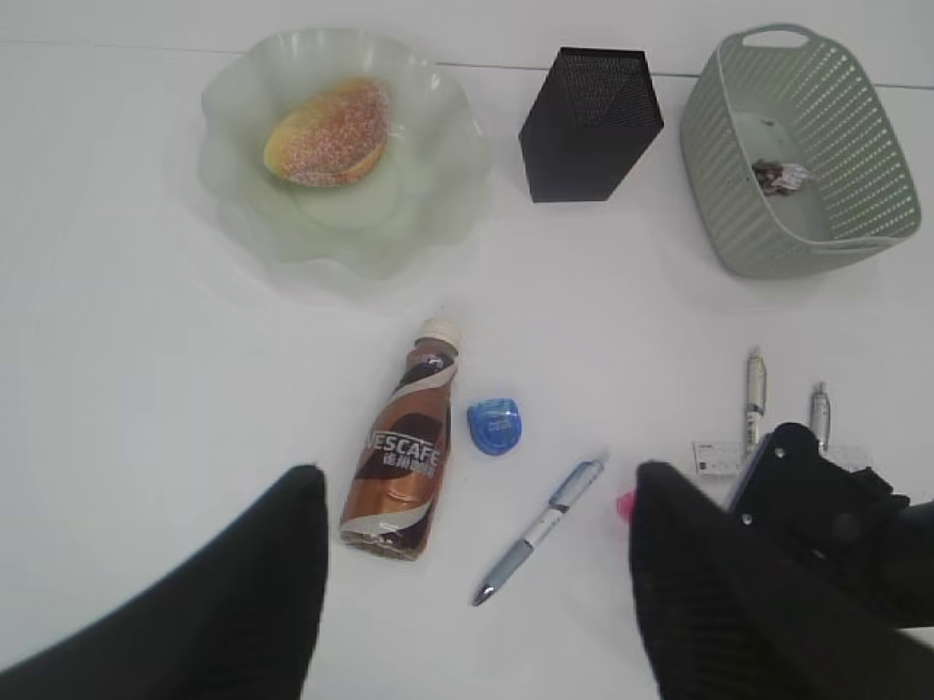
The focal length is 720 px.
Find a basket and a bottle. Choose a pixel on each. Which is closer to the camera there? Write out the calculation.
Basket: at (799, 102), depth ≈ 69.4 cm
Bottle: at (400, 470), depth ≈ 45.5 cm
Compare the depths: 45.5 < 69.4
Closer to the camera: bottle
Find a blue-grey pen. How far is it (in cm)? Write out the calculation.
Position in the image: (588, 470)
Edges: (473, 604), (600, 455)
Size in the image = √((600 - 473)² + (604 - 455)²) = 196 px
Physical size ≈ 14.5 cm
Distance = focal length · physical size / size in the image = 720 · 14.5 / 196 = 53.3 cm
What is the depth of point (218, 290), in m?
0.53
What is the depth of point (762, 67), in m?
0.67
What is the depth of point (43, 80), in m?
0.56
